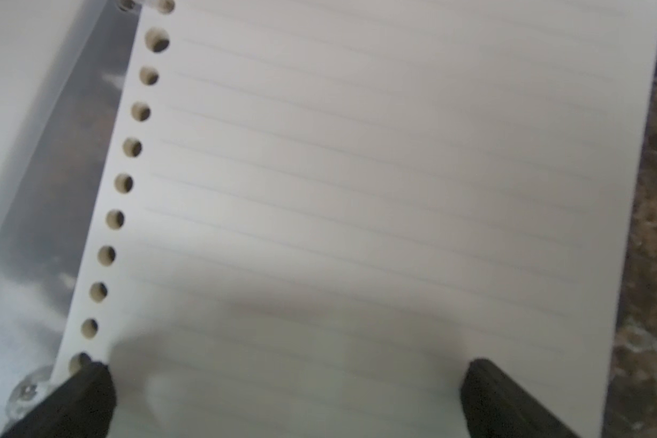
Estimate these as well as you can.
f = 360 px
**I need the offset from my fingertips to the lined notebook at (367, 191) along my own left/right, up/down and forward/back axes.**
Right by 22 mm, up by 38 mm, forward by 27 mm

